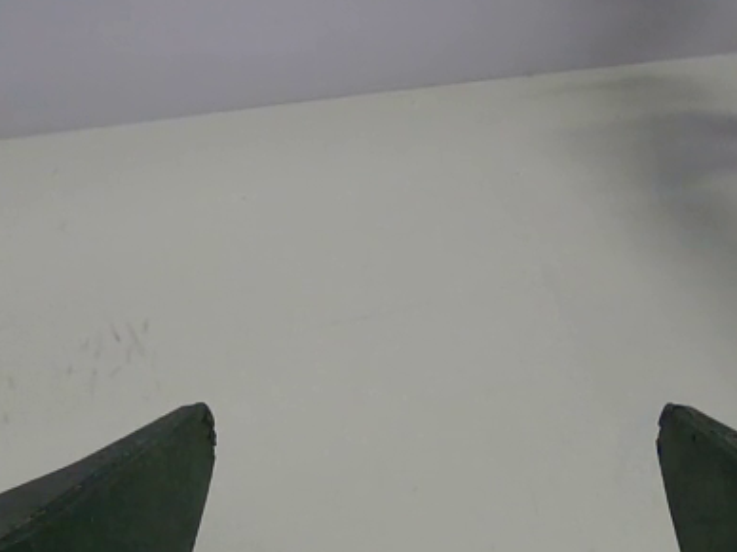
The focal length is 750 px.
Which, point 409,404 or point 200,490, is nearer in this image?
point 200,490

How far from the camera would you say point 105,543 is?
105mm

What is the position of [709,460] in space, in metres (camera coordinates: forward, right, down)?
(0.116, 0.056, 0.030)

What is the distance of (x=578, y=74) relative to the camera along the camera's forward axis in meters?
0.78

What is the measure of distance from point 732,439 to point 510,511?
1.212 feet

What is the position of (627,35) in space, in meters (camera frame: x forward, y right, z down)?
(0.771, 0.270, -0.251)

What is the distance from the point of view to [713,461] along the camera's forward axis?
0.11 metres

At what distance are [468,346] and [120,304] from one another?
0.825 ft

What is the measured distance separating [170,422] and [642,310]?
508 mm

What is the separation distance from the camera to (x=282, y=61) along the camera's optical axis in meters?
0.68

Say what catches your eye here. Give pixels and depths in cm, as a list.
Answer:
- table (435, 416): 50.3 cm

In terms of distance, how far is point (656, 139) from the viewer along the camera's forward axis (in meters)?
0.72

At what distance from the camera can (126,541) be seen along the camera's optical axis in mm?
112

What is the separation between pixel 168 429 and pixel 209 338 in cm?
41.3

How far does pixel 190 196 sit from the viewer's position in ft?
2.06

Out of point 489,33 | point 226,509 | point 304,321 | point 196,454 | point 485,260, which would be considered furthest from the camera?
point 489,33

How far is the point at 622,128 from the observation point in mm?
727

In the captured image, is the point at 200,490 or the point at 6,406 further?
the point at 6,406
